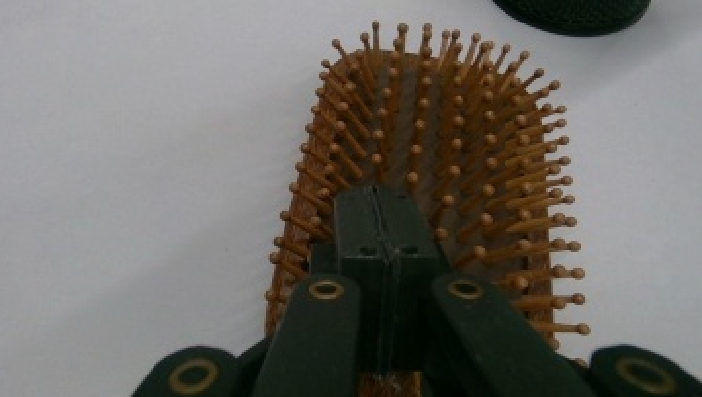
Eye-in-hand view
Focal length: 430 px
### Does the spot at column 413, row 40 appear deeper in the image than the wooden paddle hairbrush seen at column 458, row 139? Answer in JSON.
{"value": true}

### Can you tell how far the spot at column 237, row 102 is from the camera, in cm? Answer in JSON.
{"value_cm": 17.6}

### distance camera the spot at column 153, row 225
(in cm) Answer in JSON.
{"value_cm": 14.7}

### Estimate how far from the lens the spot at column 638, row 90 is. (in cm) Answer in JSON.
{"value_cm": 18.9}

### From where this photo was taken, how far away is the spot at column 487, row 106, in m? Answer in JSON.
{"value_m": 0.141}

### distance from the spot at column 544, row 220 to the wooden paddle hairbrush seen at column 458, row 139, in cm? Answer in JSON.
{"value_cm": 3.5}

